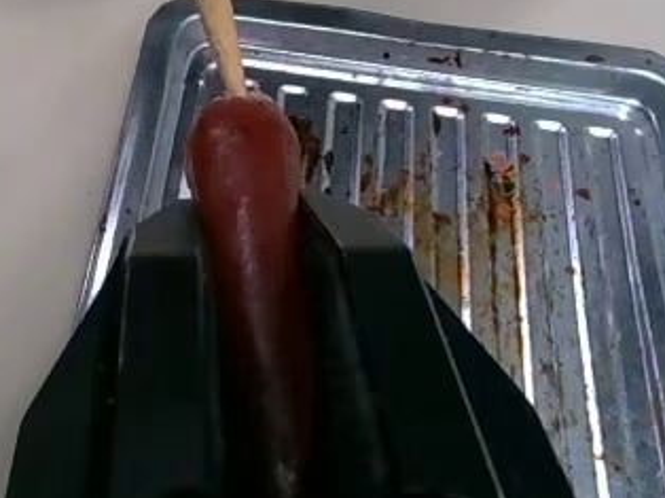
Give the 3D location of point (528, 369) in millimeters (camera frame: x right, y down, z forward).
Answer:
(40, 25, 188)

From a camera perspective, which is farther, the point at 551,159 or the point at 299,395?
the point at 551,159

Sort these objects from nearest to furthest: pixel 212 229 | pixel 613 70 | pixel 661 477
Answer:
pixel 212 229, pixel 661 477, pixel 613 70

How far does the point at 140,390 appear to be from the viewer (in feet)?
0.21

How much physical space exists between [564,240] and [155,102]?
0.330 ft

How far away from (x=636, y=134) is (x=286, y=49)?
0.09 metres

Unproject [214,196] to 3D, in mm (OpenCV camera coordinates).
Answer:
(-12, -5, 86)

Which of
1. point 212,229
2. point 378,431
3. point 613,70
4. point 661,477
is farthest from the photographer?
point 613,70

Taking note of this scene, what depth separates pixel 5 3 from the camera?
0.21 m

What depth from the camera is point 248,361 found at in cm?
7.8

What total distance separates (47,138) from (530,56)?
4.90 inches

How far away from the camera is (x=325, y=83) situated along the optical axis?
212mm

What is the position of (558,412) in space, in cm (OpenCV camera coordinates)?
(4.5, 3.3, 18.3)

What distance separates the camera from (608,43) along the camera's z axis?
24.2 cm

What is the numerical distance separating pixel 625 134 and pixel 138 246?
0.17 m

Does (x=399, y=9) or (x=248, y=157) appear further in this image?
(x=399, y=9)

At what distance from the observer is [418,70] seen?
219mm

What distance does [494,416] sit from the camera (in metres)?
0.07

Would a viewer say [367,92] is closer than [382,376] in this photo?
No

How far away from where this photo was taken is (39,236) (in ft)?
0.59

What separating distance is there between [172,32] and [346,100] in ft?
0.15

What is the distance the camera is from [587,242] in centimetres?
20.4
